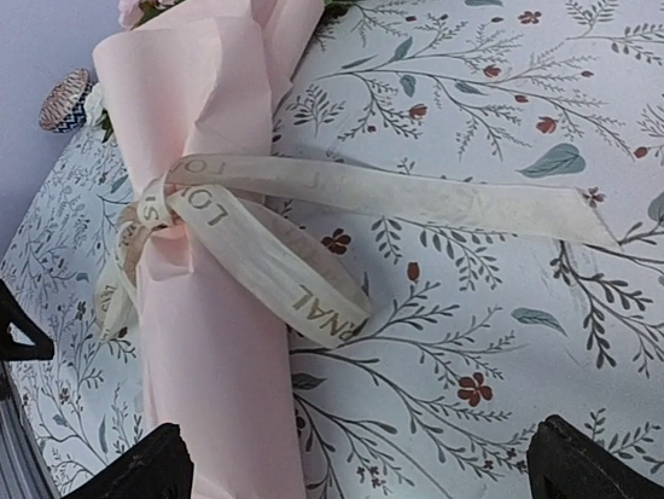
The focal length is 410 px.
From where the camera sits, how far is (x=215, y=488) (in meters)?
0.134

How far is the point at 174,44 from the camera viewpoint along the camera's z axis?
21.2cm

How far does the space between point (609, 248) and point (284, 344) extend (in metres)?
0.151

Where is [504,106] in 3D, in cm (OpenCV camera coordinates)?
(9.5, -7.9, 20.5)

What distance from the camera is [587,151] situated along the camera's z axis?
0.560 ft

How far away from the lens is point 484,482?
136mm

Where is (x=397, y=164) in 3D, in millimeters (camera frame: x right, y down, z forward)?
(36, -47, 222)

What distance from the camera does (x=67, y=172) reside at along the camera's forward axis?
0.492 metres

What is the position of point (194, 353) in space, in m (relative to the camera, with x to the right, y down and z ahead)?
(-0.054, 0.040, 0.151)

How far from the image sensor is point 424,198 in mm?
204

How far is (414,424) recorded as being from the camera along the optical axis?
159 mm

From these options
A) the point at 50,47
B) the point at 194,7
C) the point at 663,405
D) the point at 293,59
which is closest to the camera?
the point at 663,405

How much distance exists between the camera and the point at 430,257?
0.189 m

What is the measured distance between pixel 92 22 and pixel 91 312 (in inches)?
21.64

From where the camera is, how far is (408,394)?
0.547ft

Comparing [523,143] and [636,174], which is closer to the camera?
[636,174]

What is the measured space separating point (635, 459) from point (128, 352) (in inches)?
11.81

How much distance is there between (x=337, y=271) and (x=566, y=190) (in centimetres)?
11.5

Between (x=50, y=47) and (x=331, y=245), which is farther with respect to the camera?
(x=50, y=47)

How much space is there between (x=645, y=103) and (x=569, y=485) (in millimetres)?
194

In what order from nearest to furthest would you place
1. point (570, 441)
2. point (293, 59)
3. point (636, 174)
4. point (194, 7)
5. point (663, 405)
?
1. point (570, 441)
2. point (663, 405)
3. point (636, 174)
4. point (194, 7)
5. point (293, 59)

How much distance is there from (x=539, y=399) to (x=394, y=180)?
5.20 inches

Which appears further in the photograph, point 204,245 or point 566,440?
point 204,245
